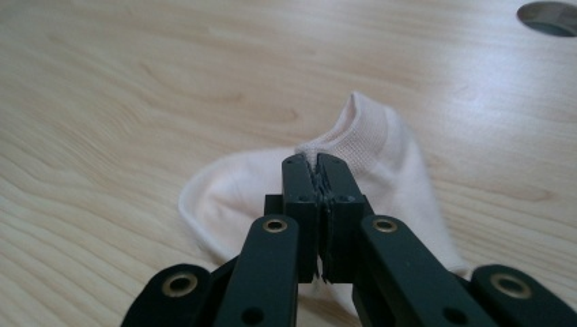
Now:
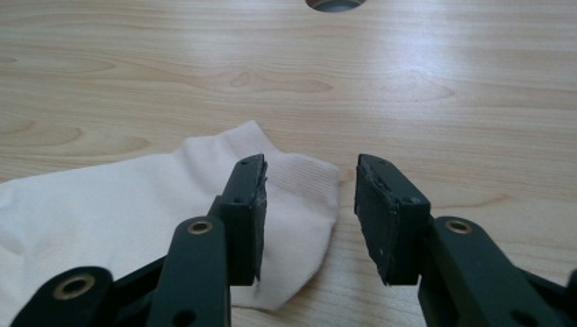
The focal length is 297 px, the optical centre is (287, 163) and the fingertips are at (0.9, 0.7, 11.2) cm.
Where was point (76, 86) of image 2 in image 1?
[279, 66]
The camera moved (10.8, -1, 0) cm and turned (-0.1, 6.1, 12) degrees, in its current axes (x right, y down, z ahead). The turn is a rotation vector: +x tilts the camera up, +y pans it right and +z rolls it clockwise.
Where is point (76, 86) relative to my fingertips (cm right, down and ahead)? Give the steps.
Same point in image 1: (279, 66)
Lens distortion: small
Corrected for the turn = (279, 66) rotated by (0.1, -6.1, -12) degrees = (227, 71)
Shift in x = 227 − 76 = 151 px
Pixels from centre = 227 − 287 = -60 px
Depth = (focal length × move right − pixels from centre × move ahead) ÷ shift = (297 × 10.8 − (-60) × 0) ÷ 151 = (3207.6 − 0) ÷ 151 = 3207.6 ÷ 151 = 21.2 cm
Right of the camera ≈ -15.2 cm
Down from the camera ≈ -5.6 cm
Offset = (right, down, depth) − fingertips = (-15.2, -5.6, 21.2) − (0.9, 0.7, 11.2) = (-16.1, -6.3, 10.0) cm
Between the fingers? no
